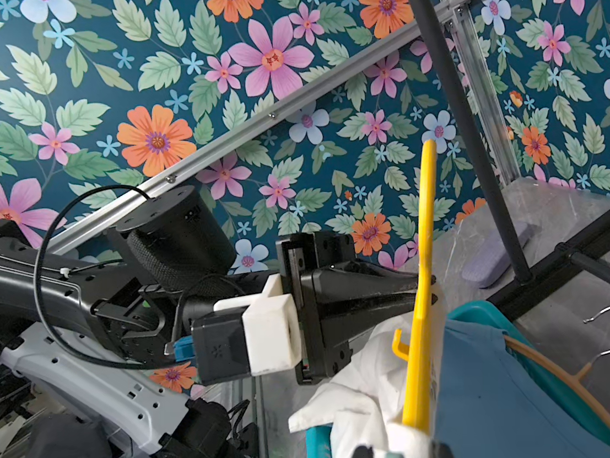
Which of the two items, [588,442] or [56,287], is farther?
[56,287]

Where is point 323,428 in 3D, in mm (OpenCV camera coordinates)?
(26, 226, 442)

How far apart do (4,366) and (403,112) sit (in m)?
0.74

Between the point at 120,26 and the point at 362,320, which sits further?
the point at 120,26

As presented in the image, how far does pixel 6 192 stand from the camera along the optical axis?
2.367 feet

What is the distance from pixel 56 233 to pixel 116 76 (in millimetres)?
268

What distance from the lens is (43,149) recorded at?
2.351 feet

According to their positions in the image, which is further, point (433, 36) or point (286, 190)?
point (286, 190)

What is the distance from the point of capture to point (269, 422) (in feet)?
2.17

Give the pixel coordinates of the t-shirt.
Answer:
(355,408)

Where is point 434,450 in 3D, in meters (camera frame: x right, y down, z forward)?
(0.028, 0.045, 0.073)

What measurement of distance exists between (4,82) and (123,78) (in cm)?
15.2

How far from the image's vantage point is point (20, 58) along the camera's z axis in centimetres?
68.8

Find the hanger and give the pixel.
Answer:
(422, 333)

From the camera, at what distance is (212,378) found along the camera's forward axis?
190 mm

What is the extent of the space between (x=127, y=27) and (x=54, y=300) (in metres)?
0.47

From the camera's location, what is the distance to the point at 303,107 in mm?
774

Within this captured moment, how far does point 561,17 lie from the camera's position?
0.53 m

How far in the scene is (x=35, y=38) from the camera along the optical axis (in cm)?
68.6
